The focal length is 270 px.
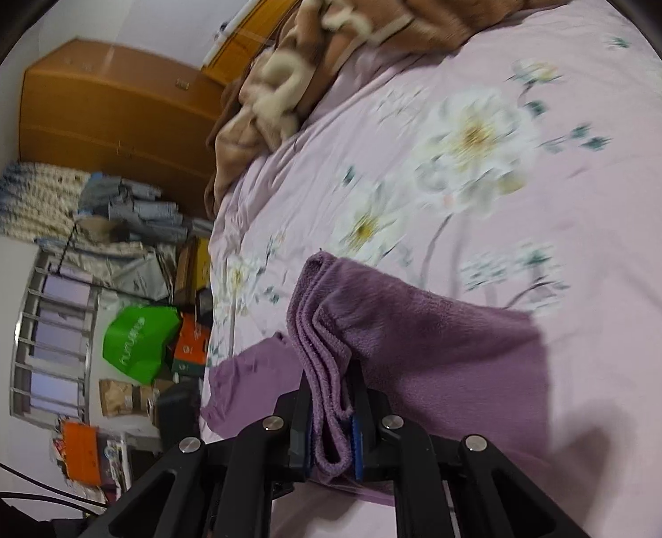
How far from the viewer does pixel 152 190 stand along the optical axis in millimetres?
1281

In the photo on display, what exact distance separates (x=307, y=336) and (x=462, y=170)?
27.5 centimetres

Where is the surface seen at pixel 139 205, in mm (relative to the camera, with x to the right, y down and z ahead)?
(-1008, -365, 1160)

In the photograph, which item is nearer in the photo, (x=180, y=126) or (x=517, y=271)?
(x=517, y=271)

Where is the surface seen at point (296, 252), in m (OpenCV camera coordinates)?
(-0.061, -0.030, 0.487)

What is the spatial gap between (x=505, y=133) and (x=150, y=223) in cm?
149.5

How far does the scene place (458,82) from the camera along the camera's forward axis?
1.003ft

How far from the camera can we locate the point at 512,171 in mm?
228

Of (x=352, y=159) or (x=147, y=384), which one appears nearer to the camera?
(x=352, y=159)

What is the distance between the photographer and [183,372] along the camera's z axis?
1.075 m

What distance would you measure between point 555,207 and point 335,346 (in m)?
0.240

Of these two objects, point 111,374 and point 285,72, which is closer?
point 285,72

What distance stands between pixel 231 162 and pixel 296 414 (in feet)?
2.499

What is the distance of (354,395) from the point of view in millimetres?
87

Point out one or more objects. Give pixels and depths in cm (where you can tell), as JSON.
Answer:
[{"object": "brown blanket", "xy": [316, 76], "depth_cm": 45.6}, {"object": "cloth", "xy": [423, 355]}]

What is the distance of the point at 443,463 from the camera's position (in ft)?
0.186

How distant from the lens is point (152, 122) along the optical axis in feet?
3.441

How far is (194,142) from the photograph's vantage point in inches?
49.39
